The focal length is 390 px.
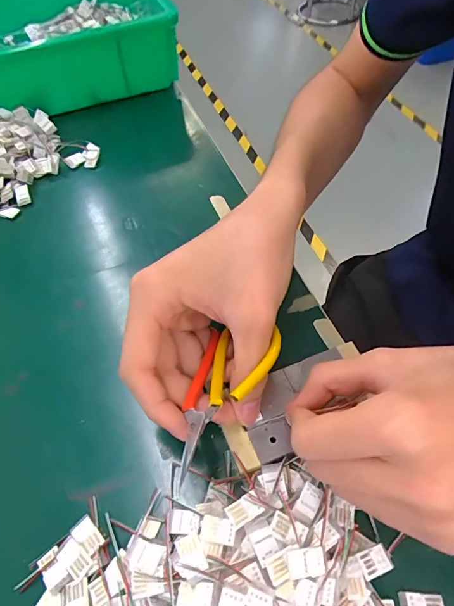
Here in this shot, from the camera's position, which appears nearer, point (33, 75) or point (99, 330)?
point (99, 330)

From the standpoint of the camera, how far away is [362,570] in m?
0.177

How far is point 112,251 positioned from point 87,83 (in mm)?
224

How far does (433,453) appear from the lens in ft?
0.455

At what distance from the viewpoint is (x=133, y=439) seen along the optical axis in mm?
228

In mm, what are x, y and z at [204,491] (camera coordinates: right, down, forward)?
(-13, 105, 209)

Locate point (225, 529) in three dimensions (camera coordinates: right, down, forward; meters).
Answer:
(-0.001, 0.112, 0.184)

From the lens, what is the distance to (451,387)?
0.156 metres

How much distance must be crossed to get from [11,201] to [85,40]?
0.174m

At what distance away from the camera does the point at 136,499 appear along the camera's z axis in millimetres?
210

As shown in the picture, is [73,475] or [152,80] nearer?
[73,475]

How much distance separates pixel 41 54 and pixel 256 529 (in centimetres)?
44.6

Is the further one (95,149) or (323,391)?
(95,149)

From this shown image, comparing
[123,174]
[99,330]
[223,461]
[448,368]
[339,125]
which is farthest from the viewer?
[123,174]

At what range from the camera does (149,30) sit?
411 mm

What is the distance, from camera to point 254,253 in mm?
206

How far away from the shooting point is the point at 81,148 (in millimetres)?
399

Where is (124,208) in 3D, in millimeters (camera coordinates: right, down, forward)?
(-94, -85, 357)

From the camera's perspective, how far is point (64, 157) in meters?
0.392

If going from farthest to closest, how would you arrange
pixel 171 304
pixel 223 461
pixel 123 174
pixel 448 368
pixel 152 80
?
pixel 152 80
pixel 123 174
pixel 223 461
pixel 171 304
pixel 448 368

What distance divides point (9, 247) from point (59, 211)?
54 mm

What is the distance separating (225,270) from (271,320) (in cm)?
3.6

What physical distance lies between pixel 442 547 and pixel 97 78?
0.489 meters
